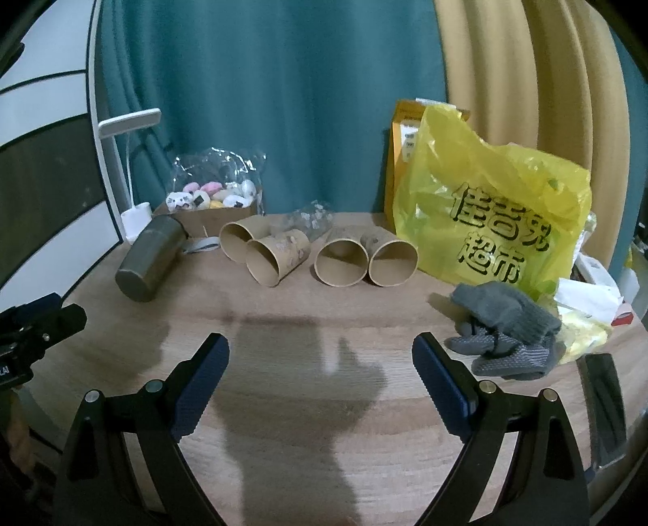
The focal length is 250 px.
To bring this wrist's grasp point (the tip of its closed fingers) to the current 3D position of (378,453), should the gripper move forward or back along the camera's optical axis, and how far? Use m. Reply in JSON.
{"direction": "forward", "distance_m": 0.031}

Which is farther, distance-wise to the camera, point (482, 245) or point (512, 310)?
point (482, 245)

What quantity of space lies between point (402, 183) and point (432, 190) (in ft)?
0.18

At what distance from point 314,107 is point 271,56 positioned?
0.521 ft

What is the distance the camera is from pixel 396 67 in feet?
1.20

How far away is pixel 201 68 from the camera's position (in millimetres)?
367

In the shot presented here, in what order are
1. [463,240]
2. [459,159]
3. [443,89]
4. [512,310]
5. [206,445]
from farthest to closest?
[443,89] > [463,240] > [459,159] > [512,310] > [206,445]

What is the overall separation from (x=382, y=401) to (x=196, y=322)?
247 millimetres

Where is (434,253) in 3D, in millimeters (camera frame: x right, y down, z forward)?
(170, -18, 348)

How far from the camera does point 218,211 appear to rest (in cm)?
45.9

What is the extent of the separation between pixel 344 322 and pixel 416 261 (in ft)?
0.44

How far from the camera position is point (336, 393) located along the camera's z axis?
21.4 centimetres

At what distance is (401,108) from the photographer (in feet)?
1.14

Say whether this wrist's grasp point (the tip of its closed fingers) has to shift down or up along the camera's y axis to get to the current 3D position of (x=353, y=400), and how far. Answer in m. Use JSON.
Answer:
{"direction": "down", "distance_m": 0.090}

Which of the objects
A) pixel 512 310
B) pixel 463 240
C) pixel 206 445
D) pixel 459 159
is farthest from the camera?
pixel 463 240

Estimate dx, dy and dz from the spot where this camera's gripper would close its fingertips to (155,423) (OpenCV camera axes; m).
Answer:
(-0.050, 0.010, -0.079)

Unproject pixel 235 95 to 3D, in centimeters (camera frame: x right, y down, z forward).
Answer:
(-18.7, -36.8, 42.5)

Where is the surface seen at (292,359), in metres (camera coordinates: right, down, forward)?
(-0.030, 0.100, 0.251)

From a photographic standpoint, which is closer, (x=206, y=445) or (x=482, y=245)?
(x=206, y=445)

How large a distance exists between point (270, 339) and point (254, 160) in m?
0.41

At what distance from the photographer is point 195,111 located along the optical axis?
43.2 centimetres

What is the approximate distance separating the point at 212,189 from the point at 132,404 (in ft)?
1.63

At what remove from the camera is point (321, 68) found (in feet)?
1.26

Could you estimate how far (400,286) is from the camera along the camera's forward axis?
0.34 metres

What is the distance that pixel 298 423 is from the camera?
0.19 metres

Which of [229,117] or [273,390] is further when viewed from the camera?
[229,117]

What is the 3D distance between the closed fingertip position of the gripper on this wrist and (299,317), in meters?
0.18
